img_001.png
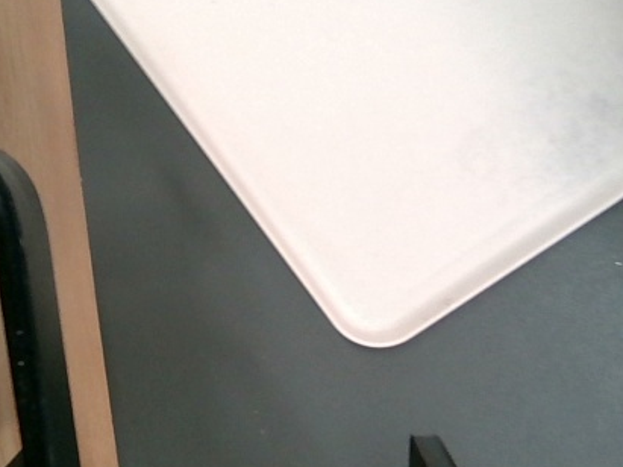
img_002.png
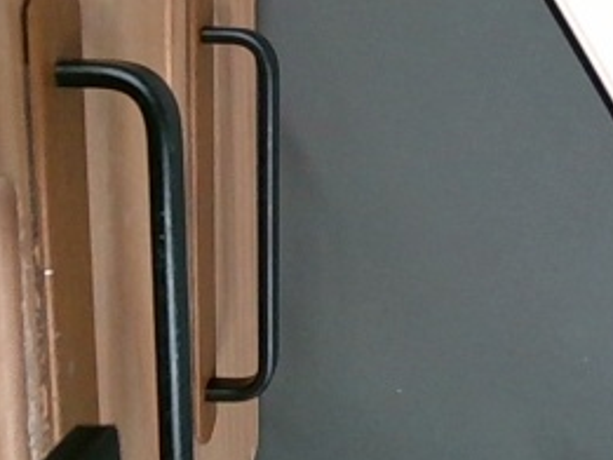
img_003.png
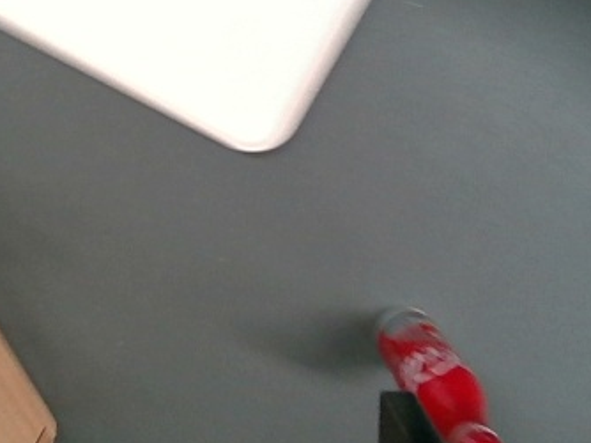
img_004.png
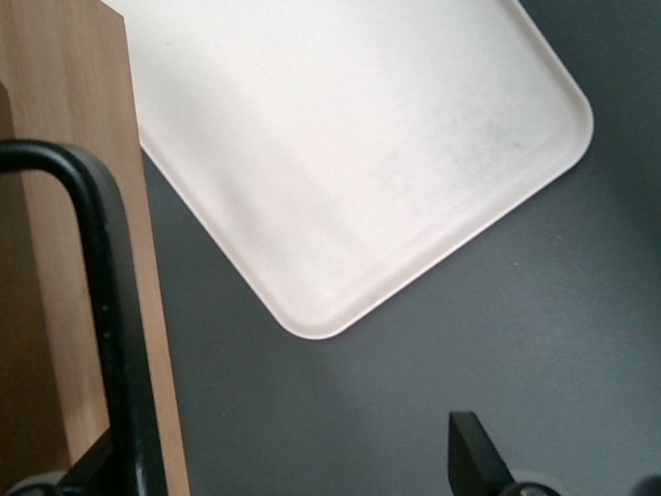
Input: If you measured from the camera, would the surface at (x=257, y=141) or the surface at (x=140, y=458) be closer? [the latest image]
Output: The surface at (x=140, y=458).
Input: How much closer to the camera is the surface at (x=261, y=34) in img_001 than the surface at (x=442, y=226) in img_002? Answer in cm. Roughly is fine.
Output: 16 cm.
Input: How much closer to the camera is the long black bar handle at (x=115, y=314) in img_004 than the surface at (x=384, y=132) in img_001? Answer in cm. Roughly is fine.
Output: 26 cm.
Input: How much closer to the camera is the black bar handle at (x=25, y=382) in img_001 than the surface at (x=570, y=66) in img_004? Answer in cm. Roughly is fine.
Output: 24 cm.
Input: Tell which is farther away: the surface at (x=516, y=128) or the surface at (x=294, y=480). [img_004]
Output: The surface at (x=294, y=480).
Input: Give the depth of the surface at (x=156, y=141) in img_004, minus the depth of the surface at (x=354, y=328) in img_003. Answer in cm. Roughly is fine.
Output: -22 cm.
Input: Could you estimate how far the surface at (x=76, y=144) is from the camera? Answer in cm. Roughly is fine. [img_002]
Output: 27 cm.
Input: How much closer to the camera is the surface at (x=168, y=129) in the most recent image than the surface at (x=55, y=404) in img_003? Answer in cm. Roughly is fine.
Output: 21 cm.
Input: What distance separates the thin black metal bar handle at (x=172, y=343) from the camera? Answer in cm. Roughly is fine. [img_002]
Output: 27 cm.
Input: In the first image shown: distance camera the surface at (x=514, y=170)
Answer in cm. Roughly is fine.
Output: 37 cm.
